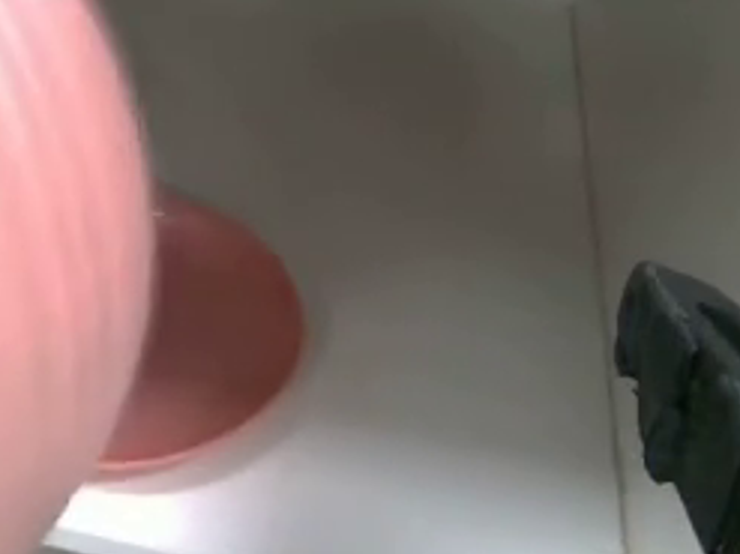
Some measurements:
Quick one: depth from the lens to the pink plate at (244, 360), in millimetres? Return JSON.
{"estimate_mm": 392}

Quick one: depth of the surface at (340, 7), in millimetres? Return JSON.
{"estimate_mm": 609}

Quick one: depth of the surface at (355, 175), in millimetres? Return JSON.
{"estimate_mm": 505}

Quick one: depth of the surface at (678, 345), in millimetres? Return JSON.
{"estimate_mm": 115}

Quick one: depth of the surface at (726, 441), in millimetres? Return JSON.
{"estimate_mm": 105}

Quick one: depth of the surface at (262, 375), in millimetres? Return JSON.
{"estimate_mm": 386}

